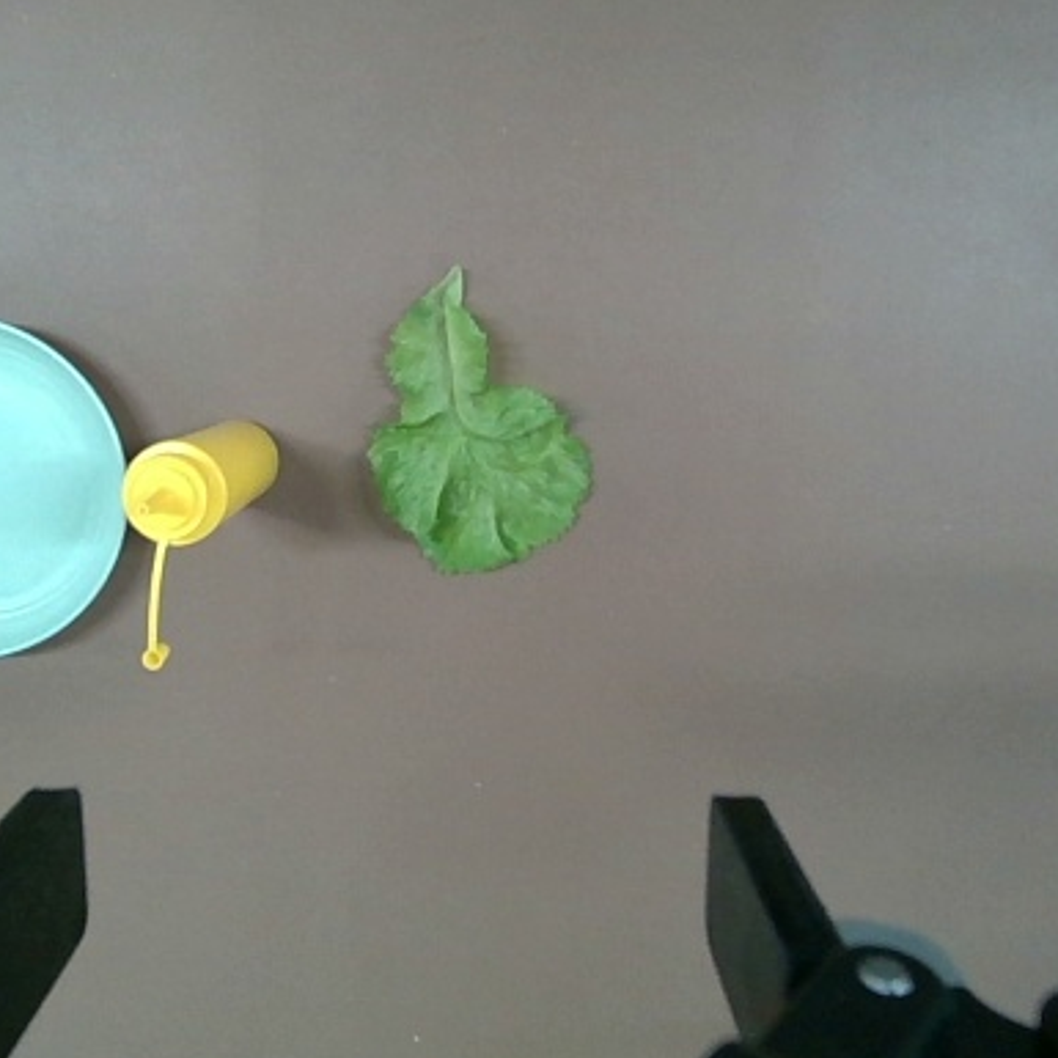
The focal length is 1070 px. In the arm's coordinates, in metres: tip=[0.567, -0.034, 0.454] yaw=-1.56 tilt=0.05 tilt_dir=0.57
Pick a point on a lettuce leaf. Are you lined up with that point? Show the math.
Lettuce leaf: at (479, 468)
Spot straight below the gripper: (470, 478)
Offset right in the picture ≈ 0.005 m
Offset up in the picture ≈ 0.006 m
Picture right, in the arm's axes = (cos(yaw), sin(yaw)) = (cos(-1.56), sin(-1.56)) = (0.011, -1.000)
Picture up, in the arm's axes = (-sin(yaw), cos(yaw)) = (1.000, 0.011)
Move = offset right × picture right + offset up × picture up = 0.005 × (0.011, -1.000) + 0.006 × (1.000, 0.011) = (0.006, -0.005) m
Goal = tip + move = (0.567, -0.034) + (0.006, -0.005) = (0.573, -0.039) m
Distance to move = √(0.006² + (-0.005)²) = 0.008 m
Lined up (within 0.02 m)? 0.008 < 0.02, so yes
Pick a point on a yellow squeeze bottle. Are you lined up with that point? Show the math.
Yellow squeeze bottle: at (185, 485)
Spot straight below the gripper: (470, 478)
Offset right in the picture ≈ -0.122 m
Offset up in the picture ≈ 0.015 m
Picture right, in the arm's axes = (cos(yaw), sin(yaw)) = (cos(-1.56), sin(-1.56)) = (0.011, -1.000)
Picture up, in the arm's axes = (-sin(yaw), cos(yaw)) = (1.000, 0.011)
Move = offset right × picture right + offset up × picture up = -0.122 × (0.011, -1.000) + 0.015 × (1.000, 0.011) = (0.014, 0.122) m
Goal = tip + move = (0.567, -0.034) + (0.014, 0.122) = (0.581, 0.088) m
Distance to move = √(0.014² + 0.122²) = 0.123 m
Lined up (within 0.02 m)? 0.123 ≥ 0.02, so no
